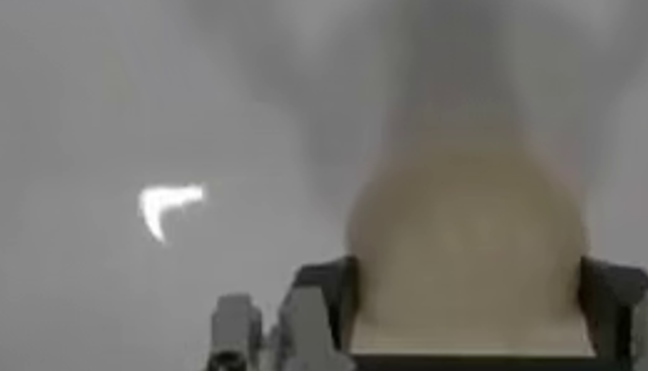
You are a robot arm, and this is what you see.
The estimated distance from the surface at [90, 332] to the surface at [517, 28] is 171 mm.
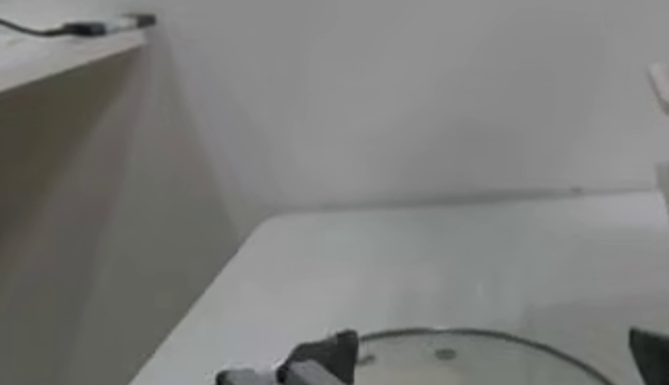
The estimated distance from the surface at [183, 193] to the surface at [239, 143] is 92 mm.
